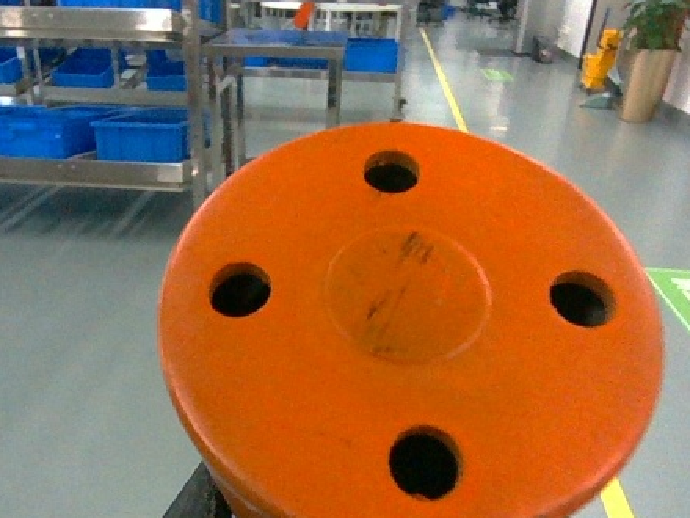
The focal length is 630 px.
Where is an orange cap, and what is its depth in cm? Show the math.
Location: (414, 346)
Endpoints: (200, 453), (616, 229)
Span in pixels = √((616 - 200)² + (453 - 229)²) = 472 px
Actual span ≈ 5.0 cm
Depth = focal length · actual span / span in pixels = 630 · 5.0 / 472 = 6.7 cm
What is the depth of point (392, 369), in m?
0.065
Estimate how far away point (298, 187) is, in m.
0.068
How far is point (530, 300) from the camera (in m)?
0.065
